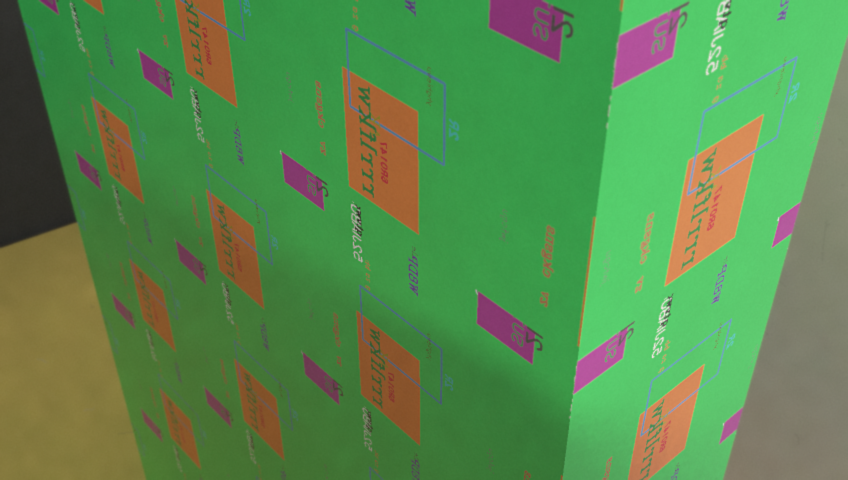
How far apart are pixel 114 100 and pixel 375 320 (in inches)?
3.75

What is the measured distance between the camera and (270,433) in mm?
260

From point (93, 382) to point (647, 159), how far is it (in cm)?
35.6

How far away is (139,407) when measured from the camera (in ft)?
1.141

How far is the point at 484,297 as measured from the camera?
0.160 metres

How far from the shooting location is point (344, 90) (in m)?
0.165

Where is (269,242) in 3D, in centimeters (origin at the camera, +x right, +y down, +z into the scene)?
(-3.1, 0.1, 21.1)

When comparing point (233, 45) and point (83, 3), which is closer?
point (233, 45)

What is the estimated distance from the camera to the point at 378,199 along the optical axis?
0.561ft

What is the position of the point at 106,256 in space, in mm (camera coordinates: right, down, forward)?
(-92, 5, 302)

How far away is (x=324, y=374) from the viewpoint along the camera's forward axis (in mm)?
219

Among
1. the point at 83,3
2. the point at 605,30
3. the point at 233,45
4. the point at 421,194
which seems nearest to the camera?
the point at 605,30

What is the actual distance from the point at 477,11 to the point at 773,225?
72 mm

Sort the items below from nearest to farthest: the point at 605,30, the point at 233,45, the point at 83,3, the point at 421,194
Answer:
1. the point at 605,30
2. the point at 421,194
3. the point at 233,45
4. the point at 83,3

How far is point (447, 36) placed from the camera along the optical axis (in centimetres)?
13.9

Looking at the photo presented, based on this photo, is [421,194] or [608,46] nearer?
[608,46]

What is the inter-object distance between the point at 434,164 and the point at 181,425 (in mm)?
193

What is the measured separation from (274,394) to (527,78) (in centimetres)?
13.8

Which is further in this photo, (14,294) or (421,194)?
(14,294)

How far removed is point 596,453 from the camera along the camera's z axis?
169mm

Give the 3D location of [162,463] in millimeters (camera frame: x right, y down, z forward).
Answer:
(-89, 76, 357)

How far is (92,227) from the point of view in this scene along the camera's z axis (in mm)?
301

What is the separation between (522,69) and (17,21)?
1.267 feet
